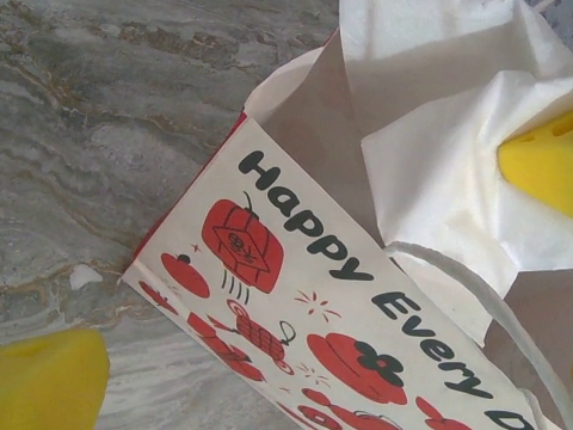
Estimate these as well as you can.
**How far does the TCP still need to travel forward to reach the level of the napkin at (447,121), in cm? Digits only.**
10.5

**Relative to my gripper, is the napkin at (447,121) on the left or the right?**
right

